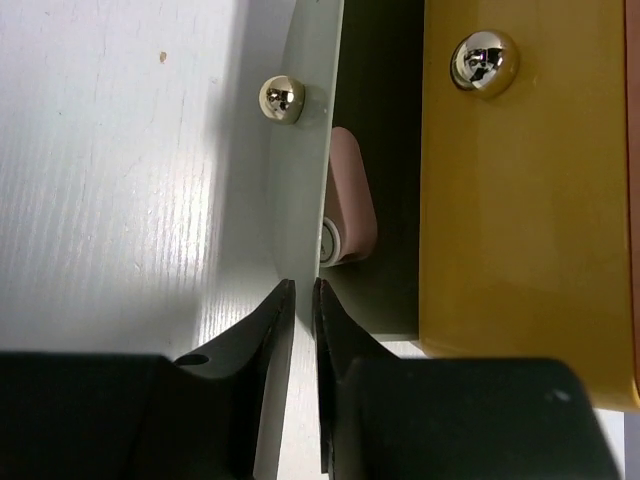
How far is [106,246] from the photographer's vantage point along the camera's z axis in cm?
19.9

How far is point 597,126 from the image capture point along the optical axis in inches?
4.26

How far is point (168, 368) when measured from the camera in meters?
0.040

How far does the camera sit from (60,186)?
7.53 inches

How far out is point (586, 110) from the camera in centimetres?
11.1

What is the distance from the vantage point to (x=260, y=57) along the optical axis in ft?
0.804

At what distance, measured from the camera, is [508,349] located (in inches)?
5.10

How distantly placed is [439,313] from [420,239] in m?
0.032

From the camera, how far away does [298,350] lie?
0.804 ft

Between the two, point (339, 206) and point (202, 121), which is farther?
point (202, 121)

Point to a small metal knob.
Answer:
(280,99)

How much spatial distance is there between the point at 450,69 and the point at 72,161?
0.181 metres

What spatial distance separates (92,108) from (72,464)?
0.217 meters

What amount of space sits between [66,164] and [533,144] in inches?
8.14

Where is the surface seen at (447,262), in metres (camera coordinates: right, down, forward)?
(0.049, 0.006, 0.152)

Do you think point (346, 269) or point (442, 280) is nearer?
point (442, 280)

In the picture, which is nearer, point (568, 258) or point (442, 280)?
point (568, 258)

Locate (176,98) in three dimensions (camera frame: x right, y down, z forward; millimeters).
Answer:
(-81, -83, 220)
